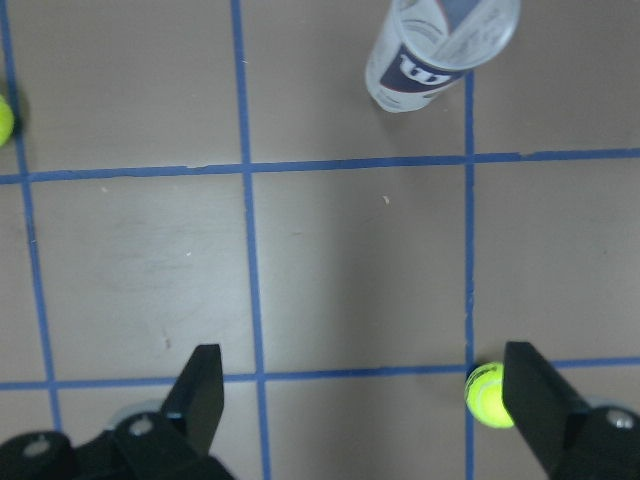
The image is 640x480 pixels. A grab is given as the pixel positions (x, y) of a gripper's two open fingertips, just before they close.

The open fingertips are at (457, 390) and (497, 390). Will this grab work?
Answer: Yes

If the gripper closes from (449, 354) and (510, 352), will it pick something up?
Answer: No

